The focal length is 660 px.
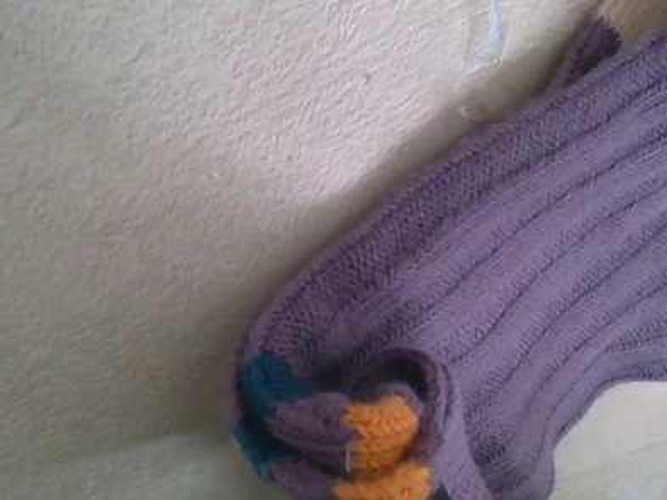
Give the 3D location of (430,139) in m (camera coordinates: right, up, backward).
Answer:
(0.015, 0.017, -0.105)

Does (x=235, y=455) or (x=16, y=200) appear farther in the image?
(x=235, y=455)

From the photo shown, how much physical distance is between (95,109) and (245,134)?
1.9 cm

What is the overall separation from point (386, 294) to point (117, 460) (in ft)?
0.15

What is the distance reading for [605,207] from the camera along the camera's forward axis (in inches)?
4.65

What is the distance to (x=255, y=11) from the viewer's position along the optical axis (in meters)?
0.08

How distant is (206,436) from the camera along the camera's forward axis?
102 mm

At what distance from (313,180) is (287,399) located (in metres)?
0.03

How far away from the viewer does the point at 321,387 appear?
0.10m

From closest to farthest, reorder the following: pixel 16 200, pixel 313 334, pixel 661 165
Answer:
pixel 16 200 → pixel 313 334 → pixel 661 165

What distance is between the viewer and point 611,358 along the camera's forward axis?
0.14 meters

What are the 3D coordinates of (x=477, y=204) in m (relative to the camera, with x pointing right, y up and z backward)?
(0.023, 0.007, -0.104)

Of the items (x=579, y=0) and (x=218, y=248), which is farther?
(x=579, y=0)

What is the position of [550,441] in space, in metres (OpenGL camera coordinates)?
(0.048, -0.042, -0.141)

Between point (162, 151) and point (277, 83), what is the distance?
17mm

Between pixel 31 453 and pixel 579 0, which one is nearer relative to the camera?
pixel 31 453

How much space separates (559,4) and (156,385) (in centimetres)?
8.8

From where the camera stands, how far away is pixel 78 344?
8.4 centimetres

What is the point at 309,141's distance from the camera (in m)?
0.09

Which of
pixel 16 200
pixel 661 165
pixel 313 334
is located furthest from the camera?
pixel 661 165

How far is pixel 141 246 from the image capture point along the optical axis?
3.32 inches

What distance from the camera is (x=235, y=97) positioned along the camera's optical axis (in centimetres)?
8.4
